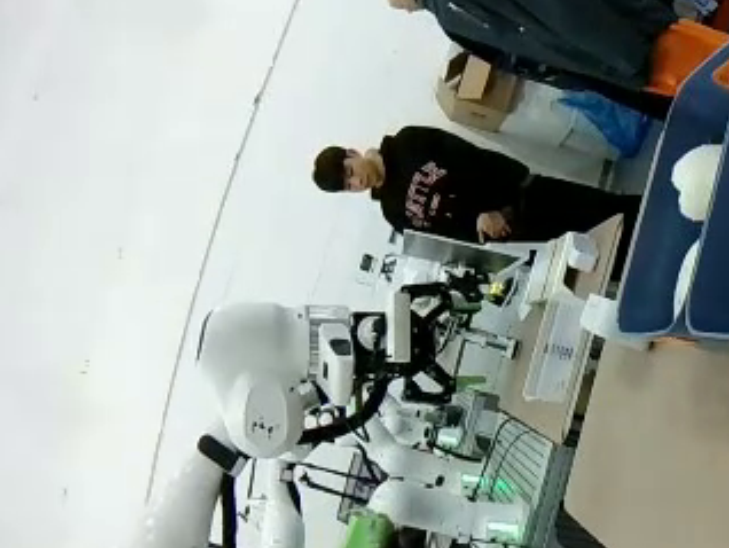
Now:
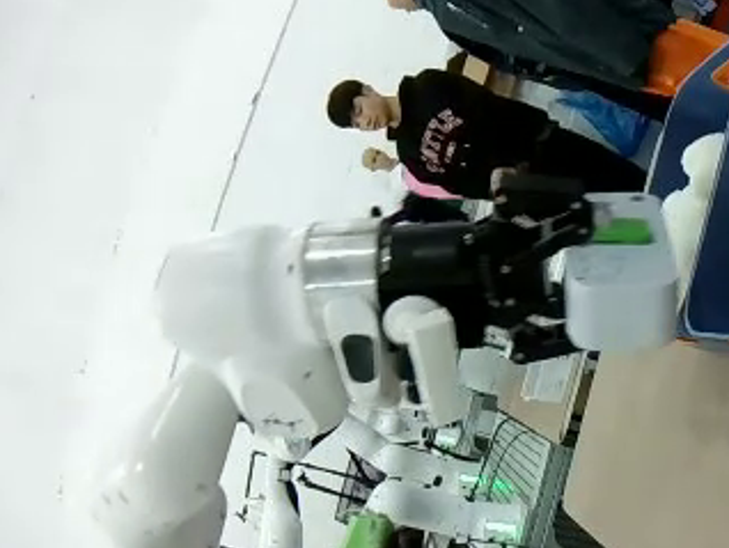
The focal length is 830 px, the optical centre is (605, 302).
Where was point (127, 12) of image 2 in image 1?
[128, 13]
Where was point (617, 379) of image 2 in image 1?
[619, 379]
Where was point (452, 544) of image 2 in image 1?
[454, 544]
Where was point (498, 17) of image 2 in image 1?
[499, 17]
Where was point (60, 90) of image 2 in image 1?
[62, 91]
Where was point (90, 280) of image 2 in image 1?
[92, 281]
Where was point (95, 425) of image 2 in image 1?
[97, 426]
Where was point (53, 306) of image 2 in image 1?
[55, 307]
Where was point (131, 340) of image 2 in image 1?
[133, 341]
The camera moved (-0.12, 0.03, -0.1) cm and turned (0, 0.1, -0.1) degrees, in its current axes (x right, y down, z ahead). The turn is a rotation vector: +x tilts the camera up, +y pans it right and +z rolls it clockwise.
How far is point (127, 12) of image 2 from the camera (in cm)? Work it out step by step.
Same point in image 1: (128, 13)
Lens distortion: too large to triangulate
Depth ≈ 366.2 cm
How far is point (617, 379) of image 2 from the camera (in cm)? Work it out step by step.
Same point in image 1: (619, 379)
Lens distortion: small
Corrected for the turn = (619, 379) rotated by (0, -0.1, 0.1) degrees = (617, 379)
Parallax in x = 617 - 617 = 0 px, too small to triangulate
Depth ≈ 111.6 cm
